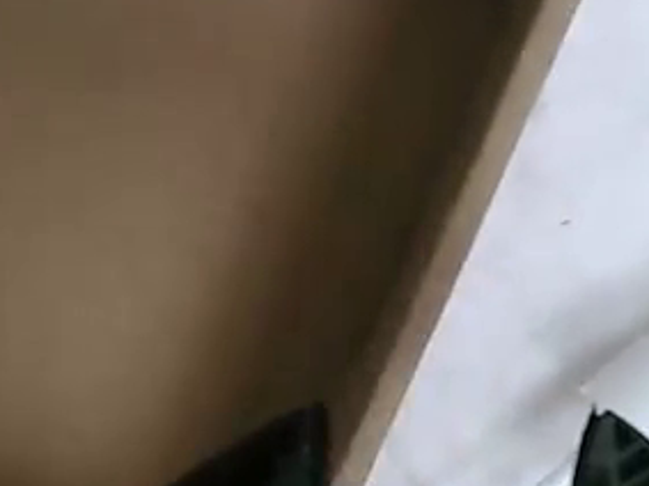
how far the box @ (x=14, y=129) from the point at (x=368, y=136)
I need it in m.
0.064 m.
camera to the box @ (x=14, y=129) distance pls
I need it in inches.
7.7 in.
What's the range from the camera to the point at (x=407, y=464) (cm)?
19.7 cm.
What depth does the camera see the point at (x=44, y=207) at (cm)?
19.6 cm.
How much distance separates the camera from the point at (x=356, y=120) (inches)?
7.5 in.
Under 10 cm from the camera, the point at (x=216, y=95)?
No.
